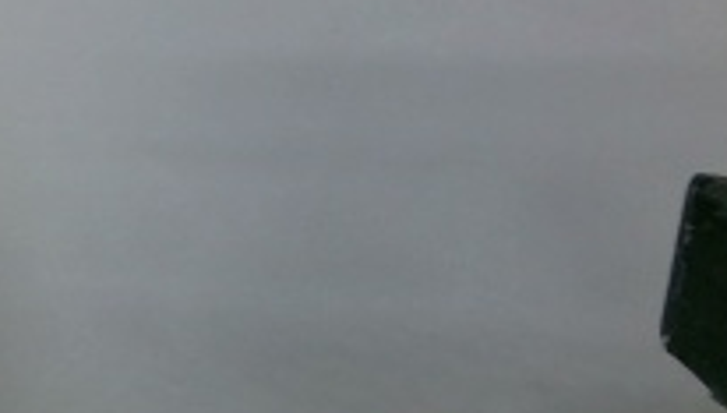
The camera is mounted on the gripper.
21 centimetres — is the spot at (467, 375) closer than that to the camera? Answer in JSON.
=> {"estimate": true}
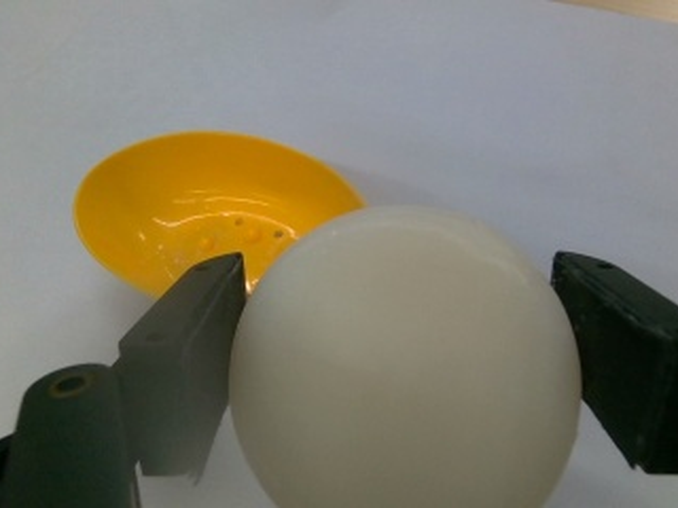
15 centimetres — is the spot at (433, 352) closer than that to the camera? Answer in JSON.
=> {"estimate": true}
